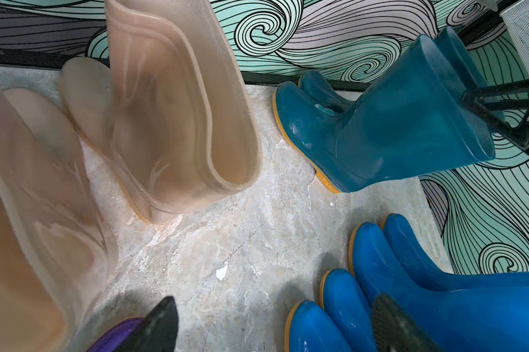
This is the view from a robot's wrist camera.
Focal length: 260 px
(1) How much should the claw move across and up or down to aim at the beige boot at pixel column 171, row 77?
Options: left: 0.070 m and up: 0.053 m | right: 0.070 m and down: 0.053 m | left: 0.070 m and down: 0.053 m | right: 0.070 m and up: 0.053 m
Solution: left: 0.070 m and up: 0.053 m
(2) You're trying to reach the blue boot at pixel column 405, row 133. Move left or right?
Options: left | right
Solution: right
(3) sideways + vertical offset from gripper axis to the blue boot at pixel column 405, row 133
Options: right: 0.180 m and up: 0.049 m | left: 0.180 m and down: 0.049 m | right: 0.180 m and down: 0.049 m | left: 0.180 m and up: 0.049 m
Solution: right: 0.180 m and down: 0.049 m
